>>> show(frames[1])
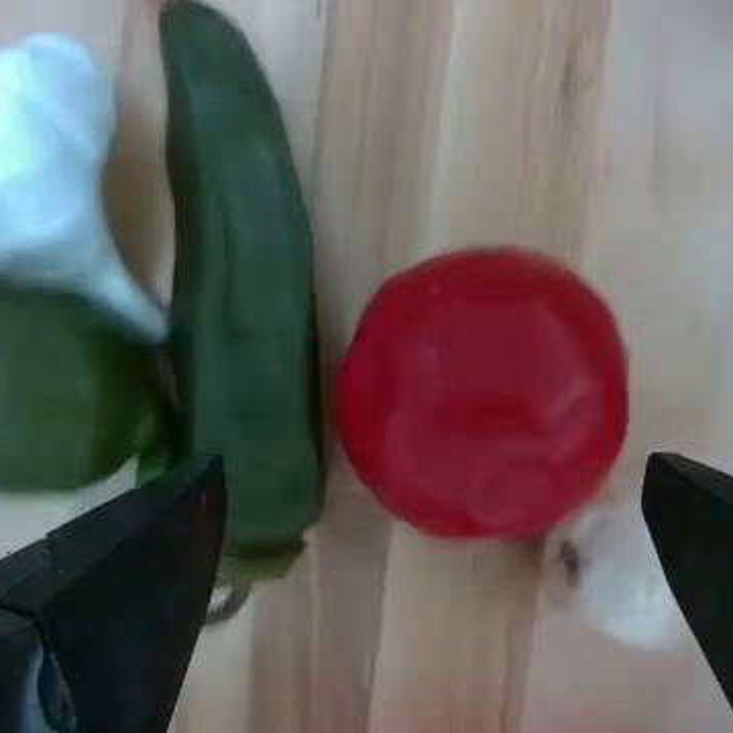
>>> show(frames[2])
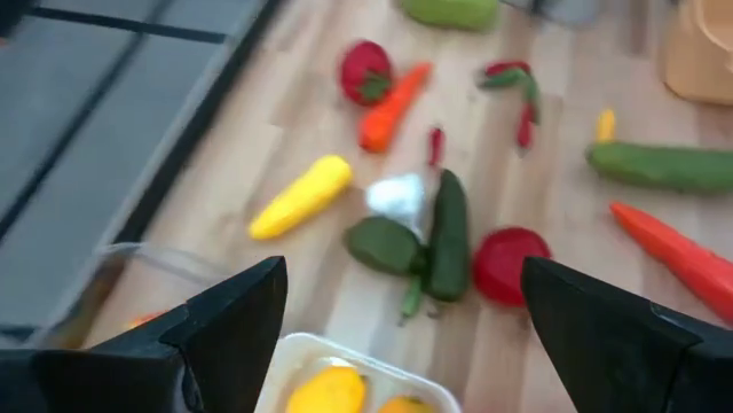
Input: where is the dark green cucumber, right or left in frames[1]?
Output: left
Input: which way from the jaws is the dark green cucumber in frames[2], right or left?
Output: right
